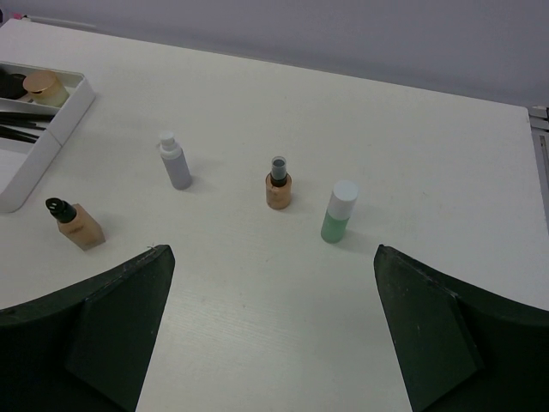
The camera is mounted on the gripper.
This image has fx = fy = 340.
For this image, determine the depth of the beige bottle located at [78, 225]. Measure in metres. 0.424
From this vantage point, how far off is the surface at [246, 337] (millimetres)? 414
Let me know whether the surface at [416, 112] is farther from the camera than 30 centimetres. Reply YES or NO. YES
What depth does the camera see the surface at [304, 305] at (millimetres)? 433
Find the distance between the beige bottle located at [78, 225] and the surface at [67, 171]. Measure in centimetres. 16.4
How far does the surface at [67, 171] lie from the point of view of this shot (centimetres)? 53.9
